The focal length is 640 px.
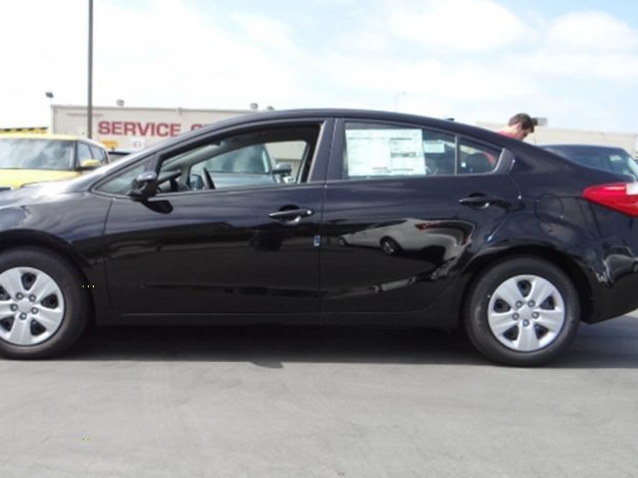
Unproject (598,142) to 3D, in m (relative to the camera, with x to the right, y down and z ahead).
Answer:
(13.13, -4.57, 30.57)

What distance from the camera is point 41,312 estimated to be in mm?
3839

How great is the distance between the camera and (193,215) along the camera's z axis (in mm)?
3873

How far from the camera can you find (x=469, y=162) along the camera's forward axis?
13.6 ft

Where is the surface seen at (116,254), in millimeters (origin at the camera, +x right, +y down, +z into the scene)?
(-1233, 93, 3818)

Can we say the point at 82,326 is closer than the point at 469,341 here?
Yes

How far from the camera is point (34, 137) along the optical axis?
841 centimetres

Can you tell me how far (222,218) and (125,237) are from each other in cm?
60

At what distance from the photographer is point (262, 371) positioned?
12.7 ft

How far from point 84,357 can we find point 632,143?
107 ft

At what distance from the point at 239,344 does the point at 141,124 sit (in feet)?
81.6

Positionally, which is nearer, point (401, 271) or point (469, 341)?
point (401, 271)

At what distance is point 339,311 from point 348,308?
0.06 metres

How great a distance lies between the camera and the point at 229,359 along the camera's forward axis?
4.05 meters

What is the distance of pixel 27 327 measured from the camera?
3835 millimetres

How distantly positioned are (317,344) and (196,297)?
102 centimetres

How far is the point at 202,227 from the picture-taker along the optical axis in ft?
12.7

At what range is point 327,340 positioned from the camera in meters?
4.57

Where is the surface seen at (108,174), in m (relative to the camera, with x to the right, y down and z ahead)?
(-1.33, -0.41, 3.96)

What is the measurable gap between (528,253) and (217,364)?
2.07 metres
